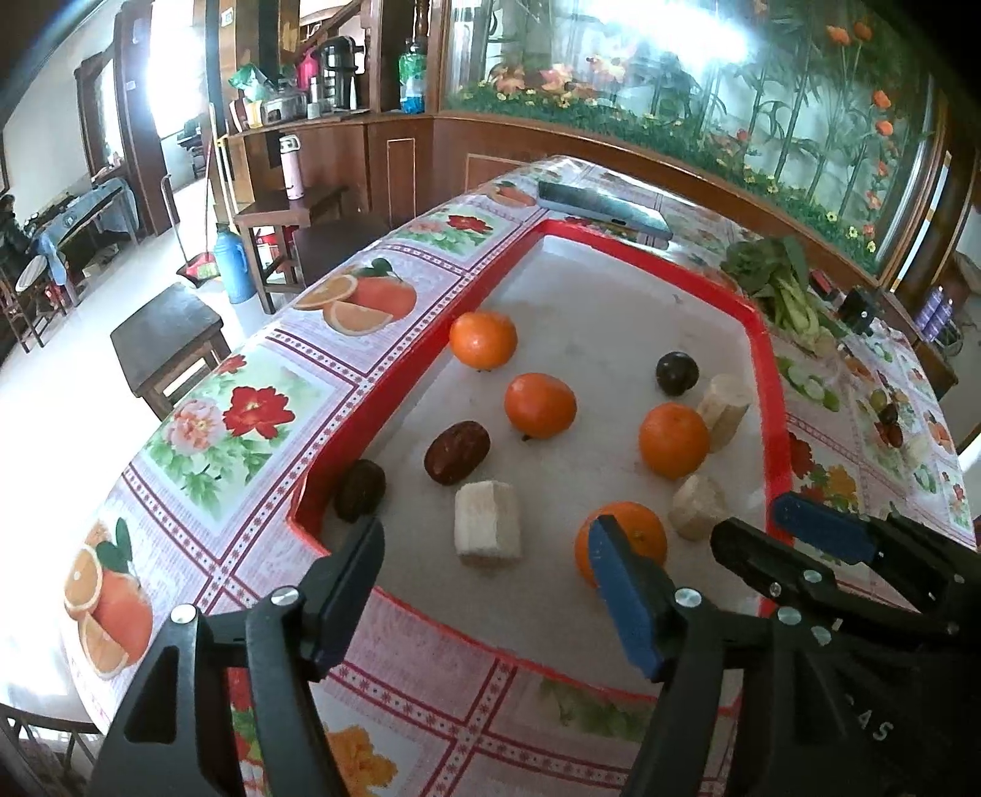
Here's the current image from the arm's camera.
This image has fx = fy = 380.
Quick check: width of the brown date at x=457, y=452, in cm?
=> 2 centimetres
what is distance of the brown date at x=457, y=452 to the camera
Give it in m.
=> 0.16 metres
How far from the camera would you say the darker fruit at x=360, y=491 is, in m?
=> 0.14 metres
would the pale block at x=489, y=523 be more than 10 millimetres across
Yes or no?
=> yes
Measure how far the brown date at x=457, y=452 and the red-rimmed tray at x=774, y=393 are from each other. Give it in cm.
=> 20 centimetres
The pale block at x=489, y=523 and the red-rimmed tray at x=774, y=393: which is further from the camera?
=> the red-rimmed tray
